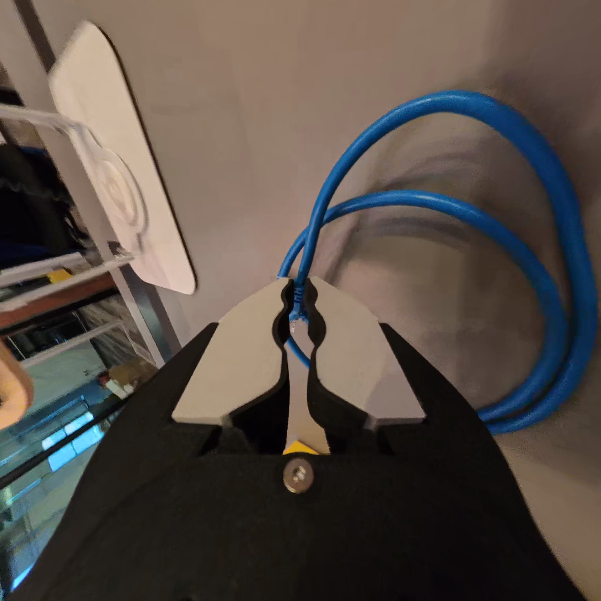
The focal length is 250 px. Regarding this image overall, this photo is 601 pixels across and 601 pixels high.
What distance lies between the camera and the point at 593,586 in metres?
0.14

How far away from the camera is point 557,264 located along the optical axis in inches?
3.76

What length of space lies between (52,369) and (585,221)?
6636 mm

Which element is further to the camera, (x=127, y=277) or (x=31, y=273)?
(x=31, y=273)

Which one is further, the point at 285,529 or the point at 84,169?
the point at 84,169

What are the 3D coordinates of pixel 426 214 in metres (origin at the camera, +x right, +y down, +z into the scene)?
(0.057, -0.039, 0.115)

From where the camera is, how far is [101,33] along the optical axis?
18.6 centimetres

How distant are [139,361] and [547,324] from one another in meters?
4.52

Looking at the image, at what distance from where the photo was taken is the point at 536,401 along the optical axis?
4.76 inches

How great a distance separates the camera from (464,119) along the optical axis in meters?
0.09

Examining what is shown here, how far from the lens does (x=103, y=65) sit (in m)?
0.20

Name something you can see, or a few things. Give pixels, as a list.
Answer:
- clear bracket (120, 162)
- coiled blue ethernet cord (507, 247)

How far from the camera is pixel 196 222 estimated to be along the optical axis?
227 mm

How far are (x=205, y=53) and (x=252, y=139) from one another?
0.05 meters

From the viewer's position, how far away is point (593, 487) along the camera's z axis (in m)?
0.12

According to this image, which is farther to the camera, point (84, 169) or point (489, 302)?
point (84, 169)

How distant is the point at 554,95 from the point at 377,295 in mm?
99

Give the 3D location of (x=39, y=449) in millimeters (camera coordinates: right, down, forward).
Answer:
(-4149, 2374, 4005)
